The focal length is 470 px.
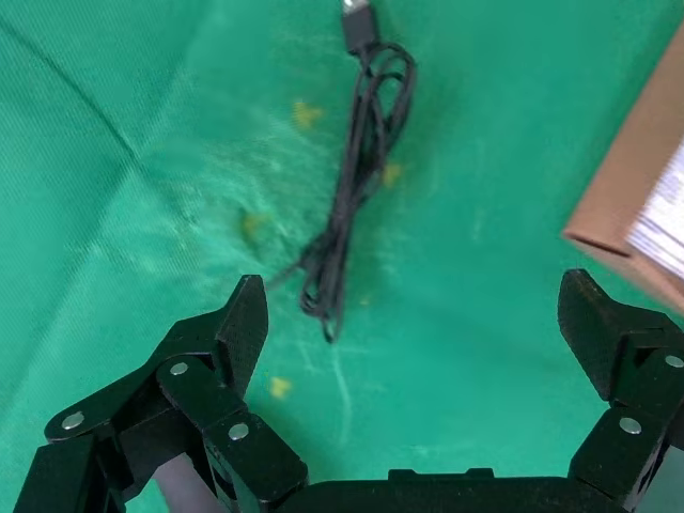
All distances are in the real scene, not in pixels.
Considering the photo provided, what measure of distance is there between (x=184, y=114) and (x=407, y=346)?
0.607 feet

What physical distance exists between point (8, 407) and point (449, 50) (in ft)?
0.927

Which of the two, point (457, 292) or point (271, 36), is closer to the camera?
point (271, 36)

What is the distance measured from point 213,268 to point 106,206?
55 millimetres

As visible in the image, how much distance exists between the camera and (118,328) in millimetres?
237

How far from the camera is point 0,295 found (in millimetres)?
218

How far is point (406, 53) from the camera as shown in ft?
0.766

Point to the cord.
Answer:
(355, 182)

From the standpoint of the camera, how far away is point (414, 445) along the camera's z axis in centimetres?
32.6

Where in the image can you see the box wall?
[664, 262]

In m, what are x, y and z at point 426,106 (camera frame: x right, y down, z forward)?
(0.047, -0.082, 0.253)

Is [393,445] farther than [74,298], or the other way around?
[393,445]

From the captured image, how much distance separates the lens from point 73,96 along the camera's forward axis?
20.5 cm

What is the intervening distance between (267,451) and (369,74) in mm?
203

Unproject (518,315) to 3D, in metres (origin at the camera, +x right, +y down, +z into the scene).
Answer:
(0.126, 0.042, 0.323)

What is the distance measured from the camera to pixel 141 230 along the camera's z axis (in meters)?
0.227

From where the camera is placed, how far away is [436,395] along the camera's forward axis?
31.9cm

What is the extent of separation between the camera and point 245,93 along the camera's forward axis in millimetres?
224

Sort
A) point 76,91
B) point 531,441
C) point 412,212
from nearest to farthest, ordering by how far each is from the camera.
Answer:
1. point 76,91
2. point 412,212
3. point 531,441
